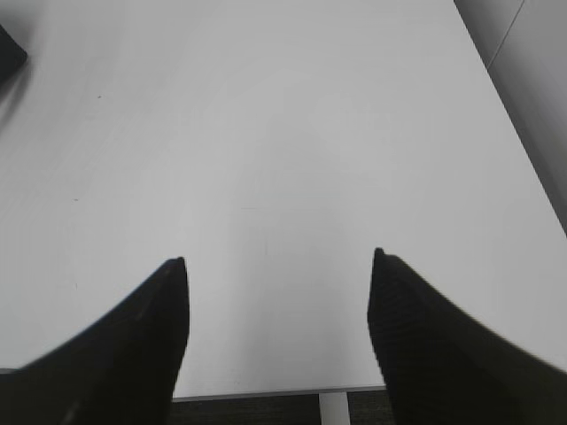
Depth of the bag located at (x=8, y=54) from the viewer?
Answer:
The camera is 0.457 m from the bag located at (x=8, y=54).
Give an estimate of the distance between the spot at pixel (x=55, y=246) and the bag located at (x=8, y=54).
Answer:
Looks like 0.235 m.
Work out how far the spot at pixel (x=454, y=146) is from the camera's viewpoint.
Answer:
The camera is 0.440 m from the spot at pixel (x=454, y=146).
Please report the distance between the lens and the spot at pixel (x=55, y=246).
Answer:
I'd say 0.360 m.
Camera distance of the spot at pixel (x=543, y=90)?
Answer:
Depth: 0.474 m.
